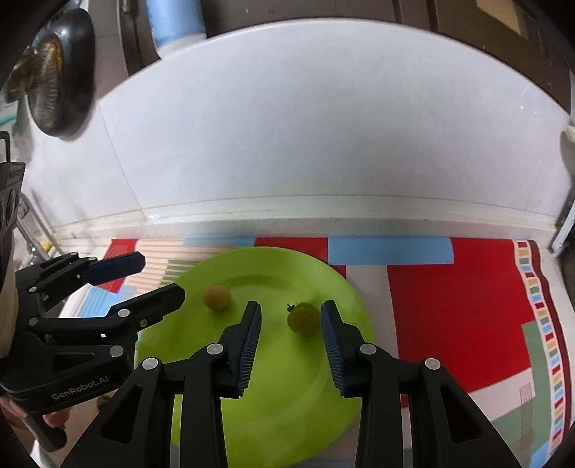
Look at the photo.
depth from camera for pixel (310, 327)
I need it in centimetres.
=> 17.7 centimetres
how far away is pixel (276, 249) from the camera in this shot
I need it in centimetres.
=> 24.0 centimetres
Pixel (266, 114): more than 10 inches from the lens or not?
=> no
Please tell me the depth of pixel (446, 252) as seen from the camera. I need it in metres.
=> 0.216 metres
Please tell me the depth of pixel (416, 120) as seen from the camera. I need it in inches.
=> 6.3 inches
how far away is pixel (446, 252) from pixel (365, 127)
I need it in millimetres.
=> 170 millimetres
